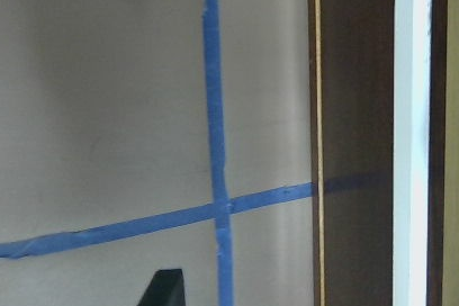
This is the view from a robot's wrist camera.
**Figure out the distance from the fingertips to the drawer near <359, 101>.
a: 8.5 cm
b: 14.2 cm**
b: 14.2 cm

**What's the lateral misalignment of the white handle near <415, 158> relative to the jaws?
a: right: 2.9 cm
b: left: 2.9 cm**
a: right: 2.9 cm

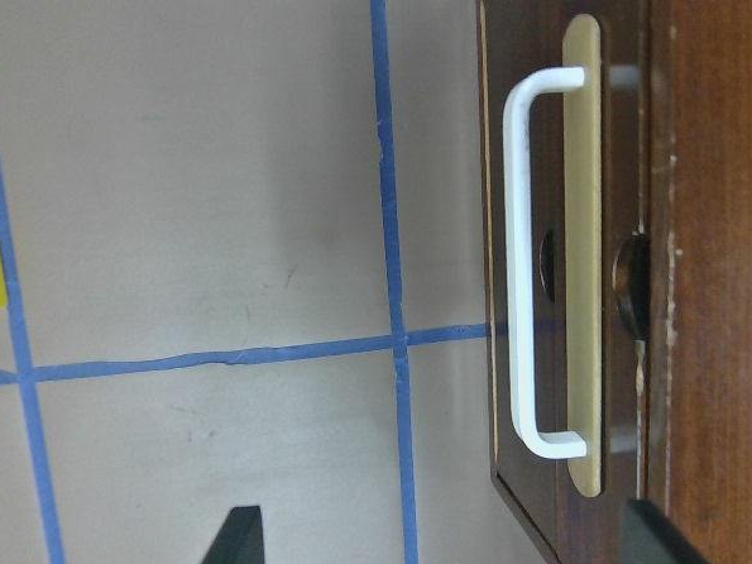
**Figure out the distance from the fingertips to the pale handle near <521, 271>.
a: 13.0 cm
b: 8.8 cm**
a: 13.0 cm

